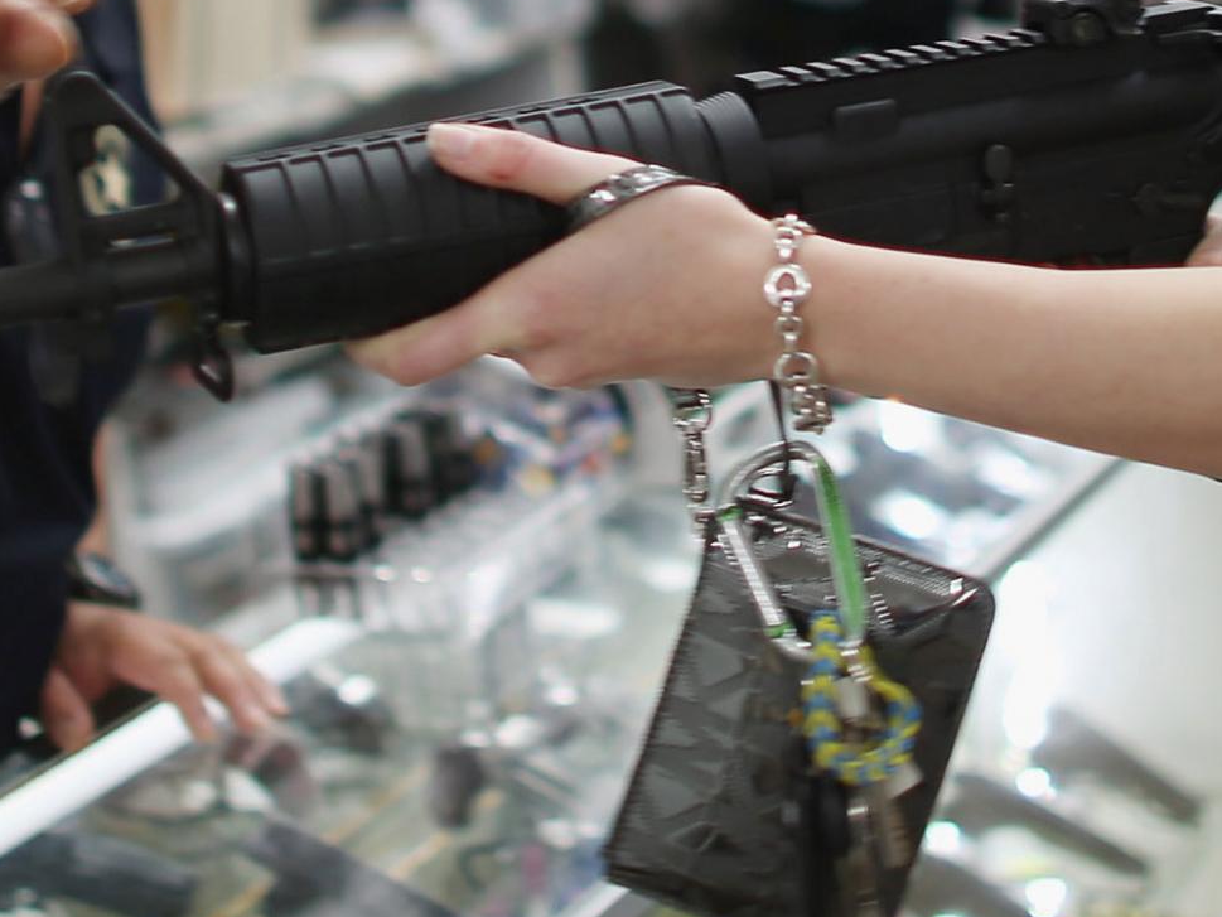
[request] Based on this photo, what's the distance between the black ar-15 rifle at (820, 151) and the silver bracelet at (795, 331), in cm?
[reply] approximately 8.9 centimeters
[request] Please tell me the depth of the black ar-15 rifle at (820, 151) as seen from the camera. [cm]
[reply] approximately 93.3 centimeters
